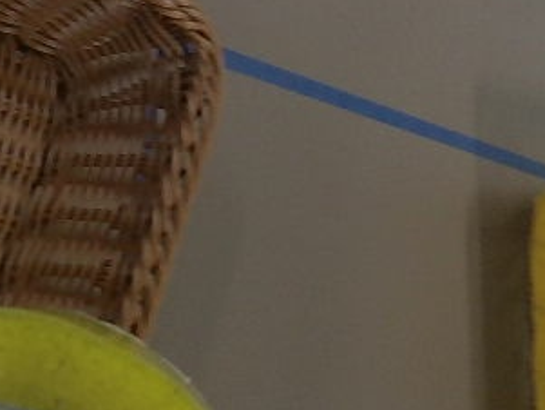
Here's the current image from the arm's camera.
Input: How far from the camera would you say the surface at 167,165 is? [centimeters] Just the number.
Output: 32
Input: Which is the more faraway one, the surface at 133,73 or the surface at 392,107?
Output: surface at 392,107
Input: Please determine how far apart the surface at 306,138 and the surface at 167,165 are. [centimeters] Just the number.
Output: 16
Input: What is the distance between the camera and the surface at 306,138? [centimeters] Just the number.
Output: 46
Input: distance the surface at 392,107 and the surface at 361,51
[centimeters] Just the number.
Output: 4
